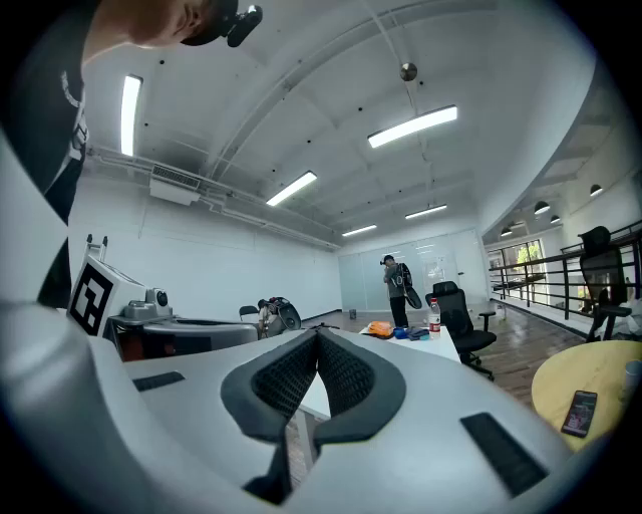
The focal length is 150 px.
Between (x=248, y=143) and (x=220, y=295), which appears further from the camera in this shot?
(x=220, y=295)

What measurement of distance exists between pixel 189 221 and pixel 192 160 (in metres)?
1.33

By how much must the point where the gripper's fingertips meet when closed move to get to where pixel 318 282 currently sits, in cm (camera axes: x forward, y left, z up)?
(539.2, 1.0, -104.1)

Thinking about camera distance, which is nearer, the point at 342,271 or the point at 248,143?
the point at 248,143

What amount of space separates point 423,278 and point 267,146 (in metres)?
5.72

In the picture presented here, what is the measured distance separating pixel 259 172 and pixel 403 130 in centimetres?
300.3

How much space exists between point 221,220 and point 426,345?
168.42 inches

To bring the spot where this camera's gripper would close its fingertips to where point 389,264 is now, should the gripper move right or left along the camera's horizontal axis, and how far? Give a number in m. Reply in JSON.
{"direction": "right", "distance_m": 1.533}

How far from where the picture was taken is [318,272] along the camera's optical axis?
5.60m

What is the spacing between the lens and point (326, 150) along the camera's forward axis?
2.74 m

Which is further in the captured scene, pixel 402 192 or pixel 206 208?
pixel 402 192

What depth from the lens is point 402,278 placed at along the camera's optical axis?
2731mm

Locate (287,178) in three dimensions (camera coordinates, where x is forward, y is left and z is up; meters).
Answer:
(3.497, 0.783, 1.856)

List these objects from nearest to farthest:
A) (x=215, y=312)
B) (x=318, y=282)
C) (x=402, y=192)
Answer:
(x=215, y=312) → (x=402, y=192) → (x=318, y=282)

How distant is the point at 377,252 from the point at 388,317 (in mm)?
2439

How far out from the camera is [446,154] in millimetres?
2519

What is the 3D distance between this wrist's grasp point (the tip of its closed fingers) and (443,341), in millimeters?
989

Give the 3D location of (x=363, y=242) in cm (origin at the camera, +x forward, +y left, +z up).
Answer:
(599.1, -181.4, 42.5)

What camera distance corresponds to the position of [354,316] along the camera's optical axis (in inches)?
185.00

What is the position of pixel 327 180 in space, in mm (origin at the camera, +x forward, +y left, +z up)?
(3710, -223, 1892)

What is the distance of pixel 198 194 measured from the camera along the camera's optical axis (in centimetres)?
233.1

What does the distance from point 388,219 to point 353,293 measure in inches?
128.01

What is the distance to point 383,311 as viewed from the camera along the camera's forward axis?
16.553 feet

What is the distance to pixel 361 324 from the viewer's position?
12.727 feet

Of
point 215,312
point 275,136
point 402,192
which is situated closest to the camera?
point 275,136

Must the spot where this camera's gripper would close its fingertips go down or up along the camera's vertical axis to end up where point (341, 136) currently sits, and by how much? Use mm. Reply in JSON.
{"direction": "up", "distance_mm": 2239}

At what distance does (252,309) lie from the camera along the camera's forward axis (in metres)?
3.14
